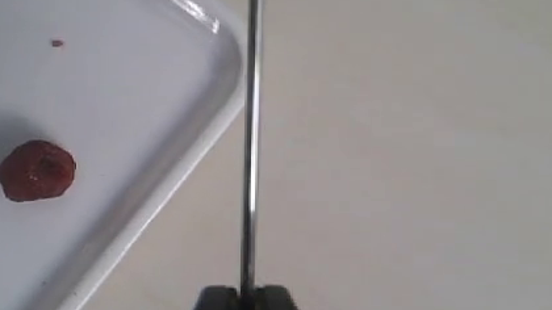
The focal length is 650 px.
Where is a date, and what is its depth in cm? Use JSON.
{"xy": [36, 168], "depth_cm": 24.2}
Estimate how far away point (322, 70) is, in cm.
26.8
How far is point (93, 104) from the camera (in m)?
0.270
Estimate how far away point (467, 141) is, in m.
0.257
